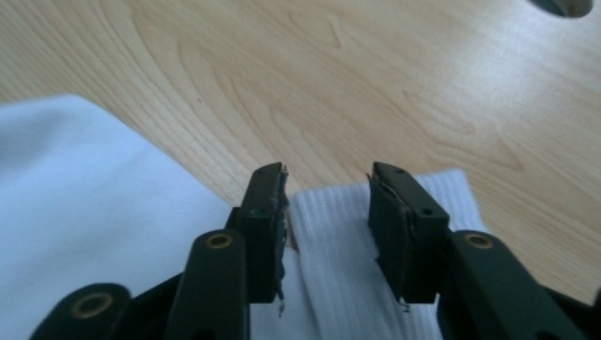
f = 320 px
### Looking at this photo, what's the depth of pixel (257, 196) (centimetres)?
The estimated depth of pixel (257, 196) from the camera is 8.1 cm.

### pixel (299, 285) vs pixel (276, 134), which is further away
Between pixel (299, 285) and pixel (276, 134), the greater distance from the camera belongs to pixel (276, 134).

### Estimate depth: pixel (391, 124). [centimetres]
The camera's distance to pixel (391, 124) comes out to 14.1 cm.

